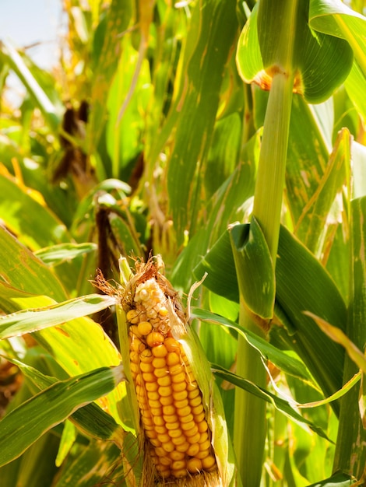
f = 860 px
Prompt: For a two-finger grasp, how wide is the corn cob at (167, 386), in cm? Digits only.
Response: 4.2

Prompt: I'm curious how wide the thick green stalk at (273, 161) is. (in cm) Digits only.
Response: 1.9

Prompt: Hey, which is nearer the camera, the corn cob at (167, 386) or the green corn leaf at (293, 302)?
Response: corn cob

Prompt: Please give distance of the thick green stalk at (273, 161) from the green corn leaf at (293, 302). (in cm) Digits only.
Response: 12.4

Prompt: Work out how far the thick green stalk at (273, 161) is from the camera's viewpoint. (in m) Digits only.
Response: 0.642

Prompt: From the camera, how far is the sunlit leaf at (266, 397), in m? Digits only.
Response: 0.614

